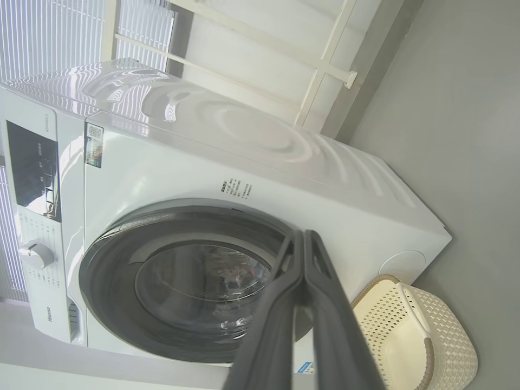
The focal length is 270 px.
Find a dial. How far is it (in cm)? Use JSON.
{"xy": [36, 254], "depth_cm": 47.1}
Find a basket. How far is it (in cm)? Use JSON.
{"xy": [436, 346], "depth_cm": 40.9}
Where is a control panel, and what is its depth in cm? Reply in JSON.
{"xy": [33, 173], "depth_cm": 40.6}
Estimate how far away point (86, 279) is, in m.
0.47
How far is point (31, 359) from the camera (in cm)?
154.3
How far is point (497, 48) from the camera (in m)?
0.60
